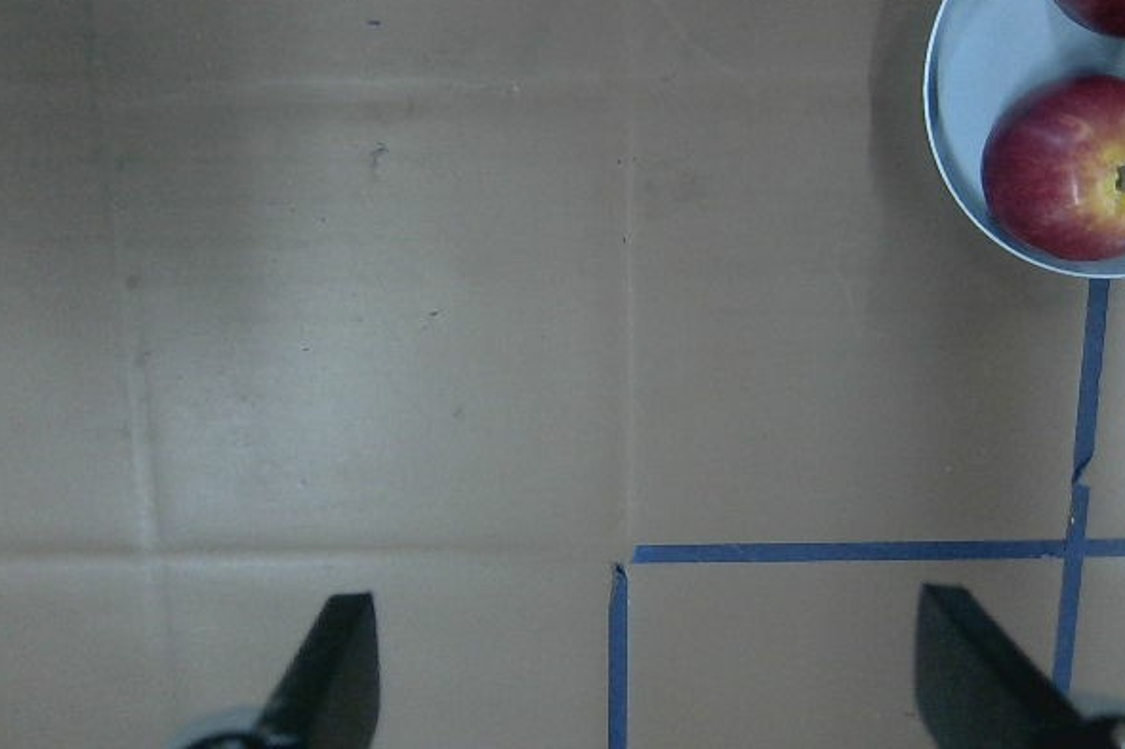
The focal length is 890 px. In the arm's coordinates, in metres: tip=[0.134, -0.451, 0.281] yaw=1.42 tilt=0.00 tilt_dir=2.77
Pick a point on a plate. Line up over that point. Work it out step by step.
Plate: pixel (1002, 42)
Where the gripper would land: (604, 353)
Gap right in the picture ≈ 0.188 m
Gap up in the picture ≈ 0.144 m
Picture right, in the arm's axes = (cos(yaw), sin(yaw)) = (cos(1.42), sin(1.42)) = (0.150, 0.989)
Picture up, in the arm's axes = (-sin(yaw), cos(yaw)) = (-0.989, 0.150)
Move = gap right × picture right + gap up × picture up = 0.188 × (0.150, 0.989) + 0.144 × (-0.989, 0.150) = (-0.114, 0.208) m
Goal = tip + move = (0.134, -0.451) + (-0.114, 0.208) = (0.020, -0.243) m
Length of the move = √((-0.114)² + 0.208²) = 0.237 m
Lined up before the move (within 0.02 m)? 0.237 ≥ 0.02, so no
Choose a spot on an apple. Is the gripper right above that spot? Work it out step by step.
Apple: pixel (1082, 159)
Where the gripper would land: (604, 353)
Gap right in the picture ≈ 0.193 m
Gap up in the picture ≈ 0.087 m
Picture right, in the arm's axes = (cos(yaw), sin(yaw)) = (cos(1.42), sin(1.42)) = (0.150, 0.989)
Picture up, in the arm's axes = (-sin(yaw), cos(yaw)) = (-0.989, 0.150)
Move = gap right × picture right + gap up × picture up = 0.193 × (0.150, 0.989) + 0.087 × (-0.989, 0.150) = (-0.057, 0.204) m
Goal = tip + move = (0.134, -0.451) + (-0.057, 0.204) = (0.077, -0.247) m
Length of the move = √((-0.057)² + 0.204²) = 0.212 m
Lined up (within 0.02 m)? 0.212 ≥ 0.02, so no
